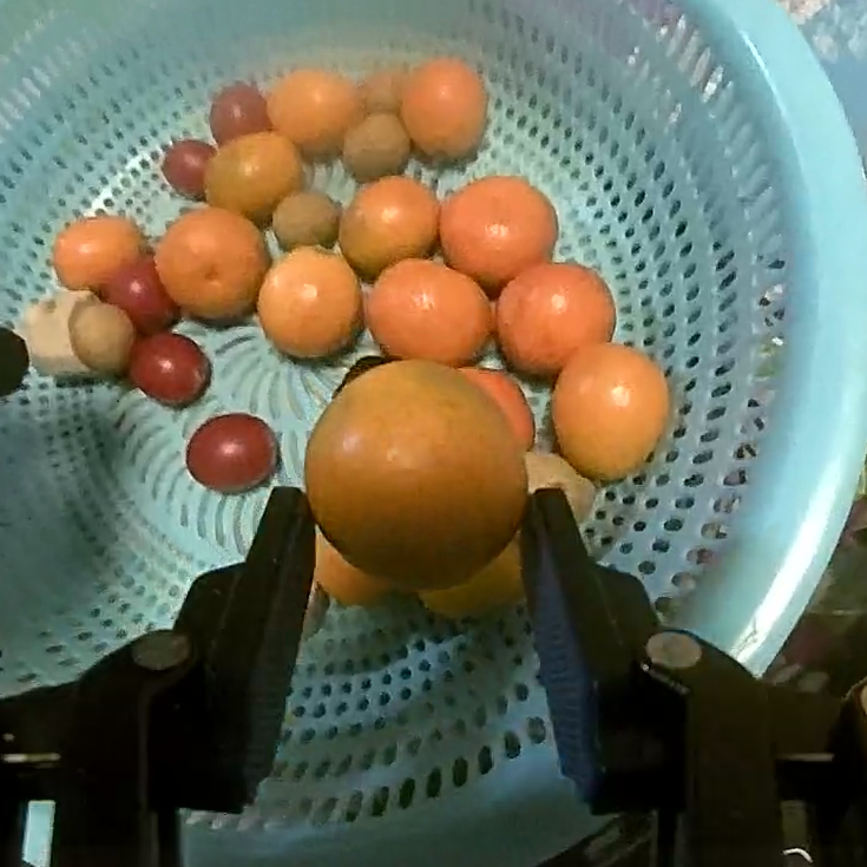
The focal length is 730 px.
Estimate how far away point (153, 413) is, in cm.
28.0
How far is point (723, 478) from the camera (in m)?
0.16
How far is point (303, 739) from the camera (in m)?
0.19
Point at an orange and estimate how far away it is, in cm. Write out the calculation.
Position in the image: (414, 461)
Opposite edges: (335, 397), (494, 556)
Size in the image = √((494 - 335)² + (556 - 397)²) = 225 px
Real size ≈ 3.6 cm
Distance = focal length × real size / size in the image = 730 × 3.6 / 225 = 11.7 cm
